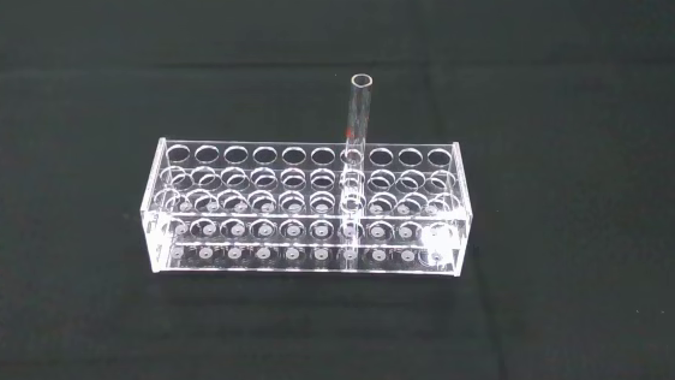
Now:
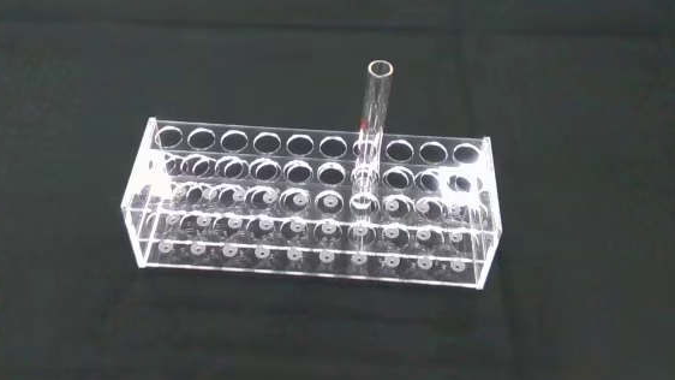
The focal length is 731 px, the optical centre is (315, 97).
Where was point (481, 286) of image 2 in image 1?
[458, 273]
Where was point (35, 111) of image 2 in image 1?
[50, 144]
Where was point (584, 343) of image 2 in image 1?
[550, 317]
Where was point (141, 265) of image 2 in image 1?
[155, 270]
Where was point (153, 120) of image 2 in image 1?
[163, 140]
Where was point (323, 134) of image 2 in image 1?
[314, 145]
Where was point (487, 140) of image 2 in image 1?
[456, 144]
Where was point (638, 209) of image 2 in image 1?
[591, 206]
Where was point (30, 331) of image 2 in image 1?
[58, 330]
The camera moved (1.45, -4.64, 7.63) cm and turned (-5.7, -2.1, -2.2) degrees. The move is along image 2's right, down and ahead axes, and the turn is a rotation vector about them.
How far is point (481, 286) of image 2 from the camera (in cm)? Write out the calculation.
Match in image 1: (458, 273)
Lens distortion: small
With the camera's turn undone = (458, 273) rotated by (5.7, 2.1, 2.2) degrees = (478, 204)
Shift in y = 204 - 286 = -82 px
Pixels from centre = 204 - 97 = 107 px
Depth = (focal length * move down - pixels from centre * move ahead) / shift = (731 * (-4.64) - 107 * 7.63) / (-82) = (-3391.84 - 816.41) / (-82) = -4208.25 / (-82) = 51.3 cm
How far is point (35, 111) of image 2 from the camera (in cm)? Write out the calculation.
Match in image 1: (50, 144)
Lens distortion: small
With the camera's turn undone = (50, 144) rotated by (5.7, 2.1, 2.2) degrees = (80, 62)
Shift in y = 62 - 111 = -49 px
Pixels from centre = 62 - 97 = -35 px
Depth = (focal length * move down - pixels from centre * move ahead) / shift = (731 * (-4.64) - (-35) * 7.63) / (-49) = (-3391.84 - (-267.05)) / (-49) = -3124.79 / (-49) = 63.8 cm
